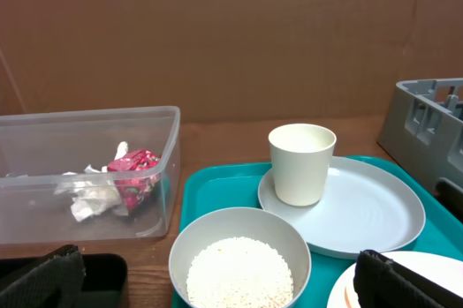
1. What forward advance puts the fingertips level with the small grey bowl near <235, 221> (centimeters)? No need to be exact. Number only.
17
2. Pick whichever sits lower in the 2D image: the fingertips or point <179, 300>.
point <179, 300>
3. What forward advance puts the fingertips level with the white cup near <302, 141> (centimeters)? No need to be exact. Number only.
26
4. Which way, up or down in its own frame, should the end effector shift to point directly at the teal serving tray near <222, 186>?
down
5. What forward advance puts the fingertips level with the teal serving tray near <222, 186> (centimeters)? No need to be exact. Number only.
28
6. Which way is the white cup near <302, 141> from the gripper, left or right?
right
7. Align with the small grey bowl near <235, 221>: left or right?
right
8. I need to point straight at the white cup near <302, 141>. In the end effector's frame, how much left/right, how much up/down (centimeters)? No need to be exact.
right: 10, down: 7
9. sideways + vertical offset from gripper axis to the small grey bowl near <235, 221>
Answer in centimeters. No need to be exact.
right: 2, down: 12
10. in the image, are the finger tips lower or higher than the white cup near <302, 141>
lower
